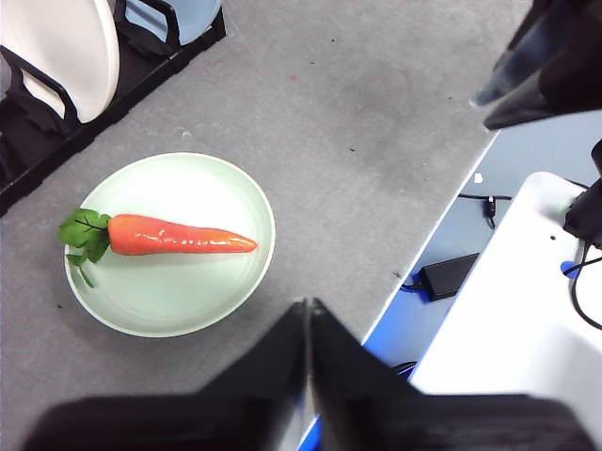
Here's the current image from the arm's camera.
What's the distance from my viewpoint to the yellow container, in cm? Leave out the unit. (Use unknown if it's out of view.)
unknown
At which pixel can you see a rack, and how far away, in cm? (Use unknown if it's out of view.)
56,122, 49cm
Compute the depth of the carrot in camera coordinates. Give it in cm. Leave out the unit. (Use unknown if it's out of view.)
41
